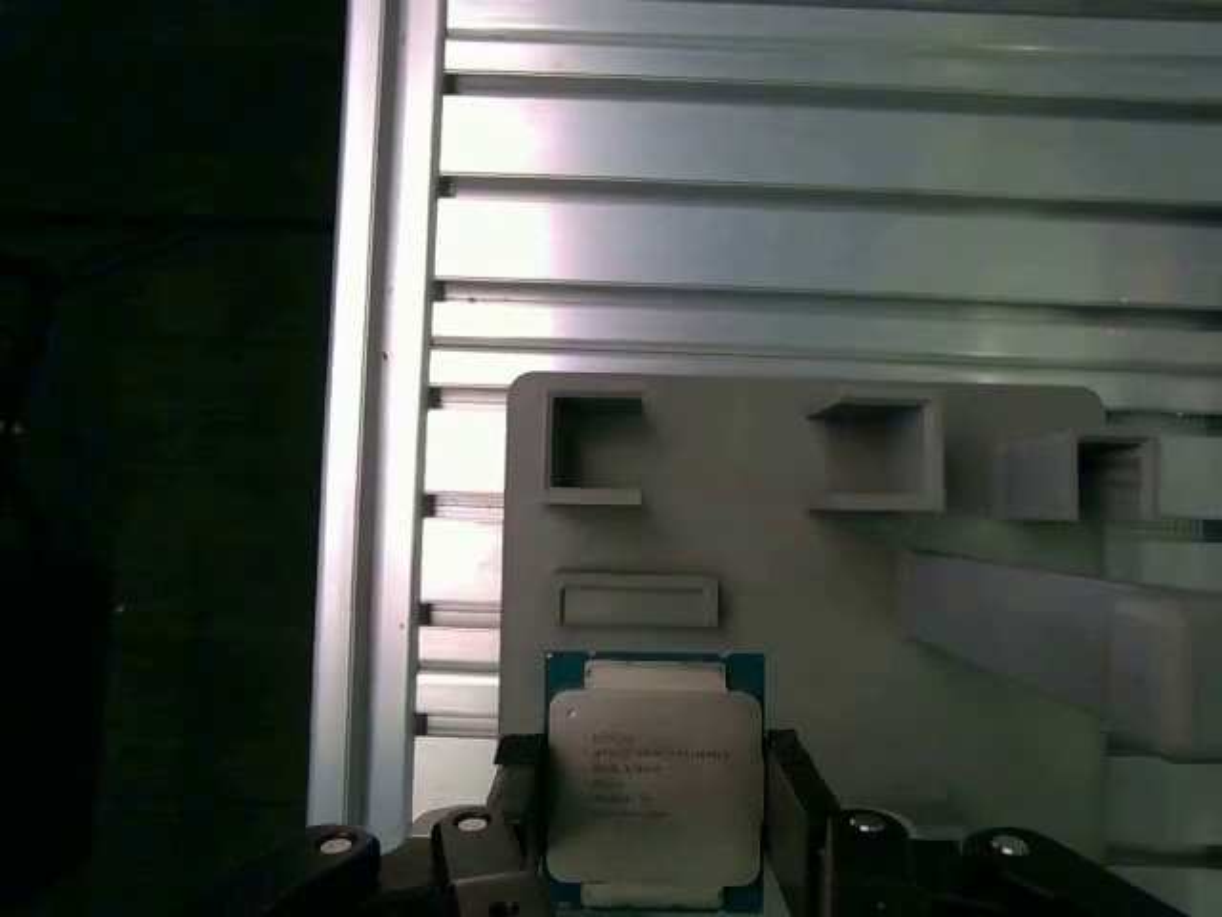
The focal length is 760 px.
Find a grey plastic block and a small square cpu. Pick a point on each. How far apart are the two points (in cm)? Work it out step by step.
Grey plastic block: at (592, 600), depth ≈ 26.1 cm
Small square cpu: at (655, 736), depth ≈ 14.9 cm
Offset across the image ≈ 1.6 cm
Depth offset = 26.1 − 14.9 = 11.2 cm
Distance = √(offset across the image² + depth offset²) = √(1.6² + 11.2²) = 11.3 cm
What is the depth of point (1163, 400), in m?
0.28
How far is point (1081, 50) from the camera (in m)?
0.29
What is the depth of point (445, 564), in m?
0.28
